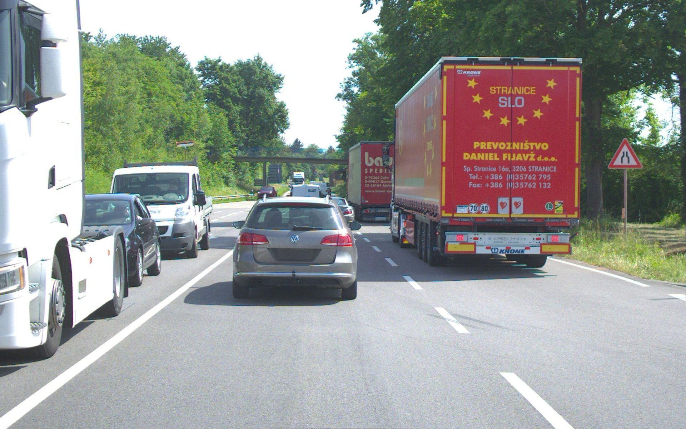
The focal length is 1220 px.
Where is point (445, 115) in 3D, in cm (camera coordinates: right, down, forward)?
(204, -183, 2378)

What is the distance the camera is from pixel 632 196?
58.3 m

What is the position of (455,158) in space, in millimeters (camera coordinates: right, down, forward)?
(2011, -895, 21493)

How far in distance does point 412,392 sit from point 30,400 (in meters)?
2.86

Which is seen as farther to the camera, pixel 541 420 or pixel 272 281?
pixel 272 281

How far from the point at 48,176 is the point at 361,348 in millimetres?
3651

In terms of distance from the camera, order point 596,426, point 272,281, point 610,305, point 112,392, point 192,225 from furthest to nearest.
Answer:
point 192,225, point 610,305, point 272,281, point 112,392, point 596,426

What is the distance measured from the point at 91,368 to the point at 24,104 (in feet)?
7.70

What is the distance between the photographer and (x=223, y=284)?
20141mm

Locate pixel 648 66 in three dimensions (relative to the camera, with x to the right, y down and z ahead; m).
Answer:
(9.60, -4.46, 38.20)

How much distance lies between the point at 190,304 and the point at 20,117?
23.0 feet

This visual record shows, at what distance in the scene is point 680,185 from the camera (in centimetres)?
5550

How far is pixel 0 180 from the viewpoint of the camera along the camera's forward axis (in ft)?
31.5

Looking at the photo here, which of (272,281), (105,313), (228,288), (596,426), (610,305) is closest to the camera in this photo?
(596,426)

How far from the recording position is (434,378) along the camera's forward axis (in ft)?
33.7

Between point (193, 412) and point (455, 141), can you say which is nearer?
point (193, 412)

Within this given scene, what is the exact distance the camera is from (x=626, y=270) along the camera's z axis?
24.7m

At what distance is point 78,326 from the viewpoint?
11553 mm

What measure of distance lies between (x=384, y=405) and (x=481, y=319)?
6.40 metres

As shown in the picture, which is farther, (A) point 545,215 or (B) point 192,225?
(B) point 192,225

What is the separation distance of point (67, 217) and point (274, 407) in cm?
333

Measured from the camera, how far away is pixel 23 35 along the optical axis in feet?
38.4

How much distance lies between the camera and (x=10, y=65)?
1025 centimetres
